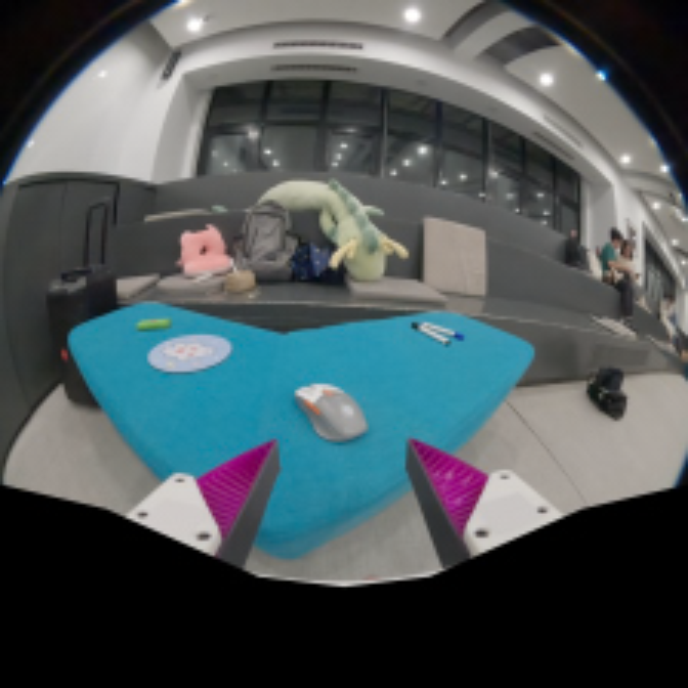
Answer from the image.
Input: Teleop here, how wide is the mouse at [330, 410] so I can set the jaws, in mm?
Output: 66 mm
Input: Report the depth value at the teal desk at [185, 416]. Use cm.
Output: 33.3 cm
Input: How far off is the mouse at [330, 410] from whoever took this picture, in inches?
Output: 13.4 in
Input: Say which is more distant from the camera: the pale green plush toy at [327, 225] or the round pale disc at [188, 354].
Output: the pale green plush toy
